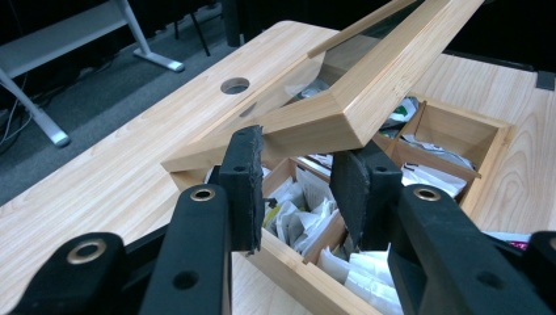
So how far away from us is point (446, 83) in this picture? 428 mm
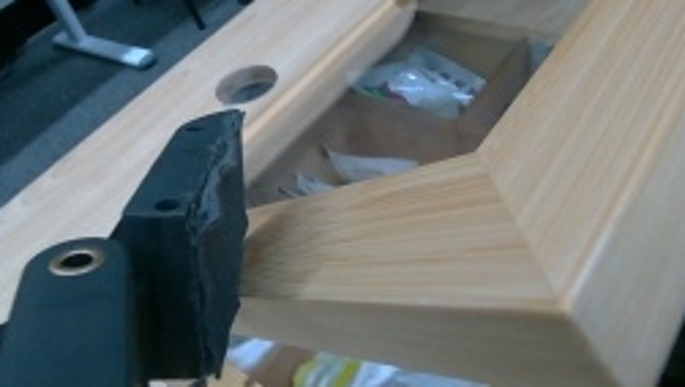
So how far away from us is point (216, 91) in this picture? 461 mm
